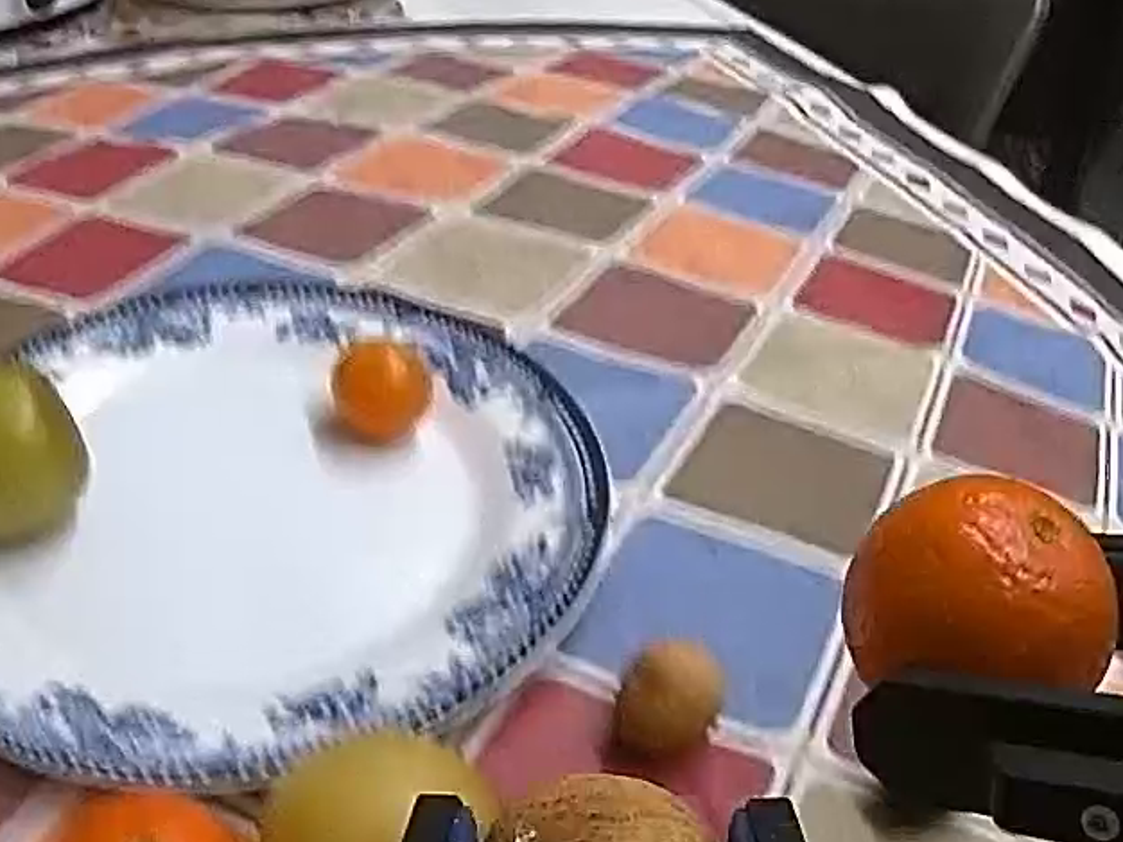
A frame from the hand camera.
Set the gripper width for the orange at pixel x=976, y=573: how wide is it, in cm? Leave out the unit. -> 2.7
Which is closer to the camera if you compare the orange at pixel x=976, y=573 and the yellow-green fruit at pixel x=339, y=808? -> orange
